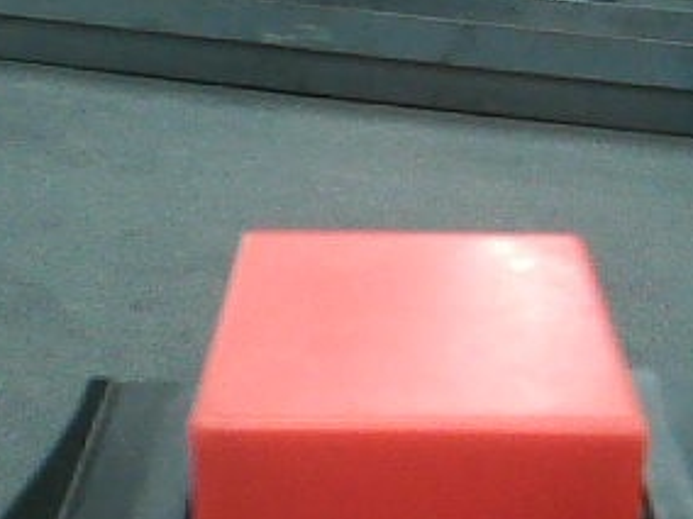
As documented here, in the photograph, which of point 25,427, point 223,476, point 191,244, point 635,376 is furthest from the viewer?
point 191,244

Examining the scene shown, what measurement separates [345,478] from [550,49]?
2.848 ft

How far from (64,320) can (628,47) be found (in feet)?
1.624

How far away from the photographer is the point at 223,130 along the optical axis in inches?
35.43

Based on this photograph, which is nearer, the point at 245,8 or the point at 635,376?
the point at 635,376

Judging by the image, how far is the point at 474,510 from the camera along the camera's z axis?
90 millimetres

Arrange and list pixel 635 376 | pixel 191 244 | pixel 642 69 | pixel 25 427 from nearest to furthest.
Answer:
pixel 635 376 < pixel 25 427 < pixel 191 244 < pixel 642 69

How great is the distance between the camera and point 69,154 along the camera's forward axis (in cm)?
84.1

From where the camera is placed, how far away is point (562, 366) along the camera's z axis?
0.309 ft

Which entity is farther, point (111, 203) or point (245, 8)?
point (245, 8)

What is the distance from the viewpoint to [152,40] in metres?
0.991

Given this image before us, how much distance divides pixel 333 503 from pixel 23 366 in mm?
527

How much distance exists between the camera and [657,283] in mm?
708

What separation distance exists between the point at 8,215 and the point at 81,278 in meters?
0.099

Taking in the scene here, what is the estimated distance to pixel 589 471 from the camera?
0.300ft

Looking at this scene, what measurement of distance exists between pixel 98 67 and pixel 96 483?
0.947 metres

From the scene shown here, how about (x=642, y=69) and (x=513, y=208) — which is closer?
(x=513, y=208)

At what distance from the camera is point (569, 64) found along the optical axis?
3.033 feet

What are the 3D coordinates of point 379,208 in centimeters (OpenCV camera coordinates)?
(2.2, -3.4, 79.0)

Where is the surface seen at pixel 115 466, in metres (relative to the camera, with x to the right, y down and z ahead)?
(-0.018, 0.016, 0.100)

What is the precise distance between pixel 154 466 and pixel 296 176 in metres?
0.731

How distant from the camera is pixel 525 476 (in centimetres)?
9.0

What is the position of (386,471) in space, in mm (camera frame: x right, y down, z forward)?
(3, 15, 89)
